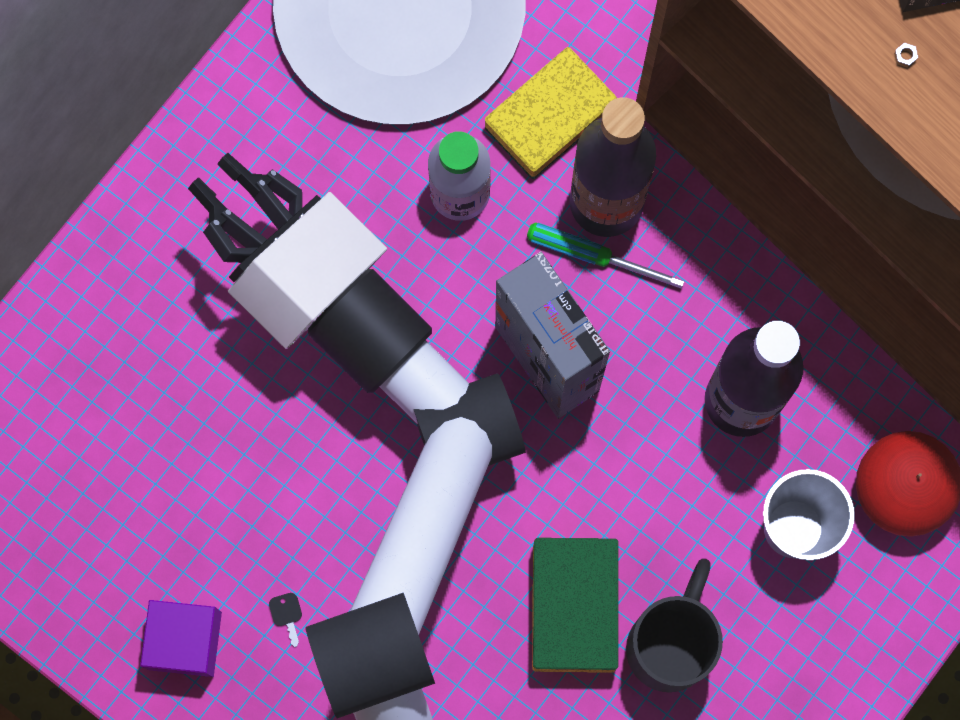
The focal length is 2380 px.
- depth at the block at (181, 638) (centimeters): 180
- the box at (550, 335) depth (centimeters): 172
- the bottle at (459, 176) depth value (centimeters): 181
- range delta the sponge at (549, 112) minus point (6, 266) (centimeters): -40
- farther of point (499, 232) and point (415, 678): point (499, 232)
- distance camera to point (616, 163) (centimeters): 174
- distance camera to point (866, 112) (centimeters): 153
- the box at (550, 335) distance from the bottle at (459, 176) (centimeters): 17
